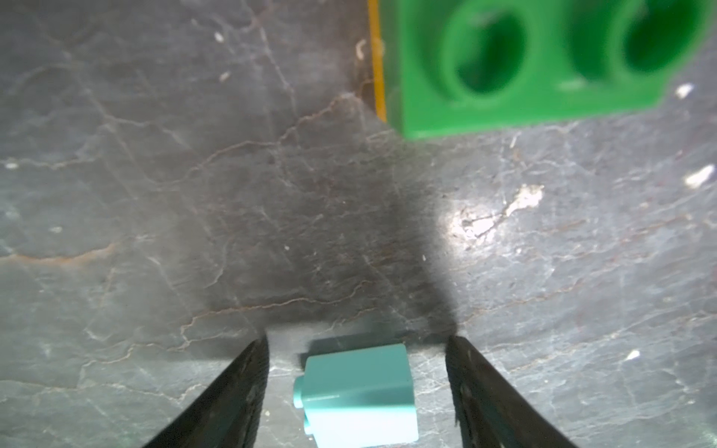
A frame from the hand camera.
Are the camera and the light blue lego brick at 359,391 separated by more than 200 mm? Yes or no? No
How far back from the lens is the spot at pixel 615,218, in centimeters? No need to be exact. Somewhere near 8 cm.
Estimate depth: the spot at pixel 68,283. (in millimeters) It's about 83 mm away.
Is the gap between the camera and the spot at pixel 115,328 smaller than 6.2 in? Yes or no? Yes
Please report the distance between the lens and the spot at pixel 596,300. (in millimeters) That's 92 mm.
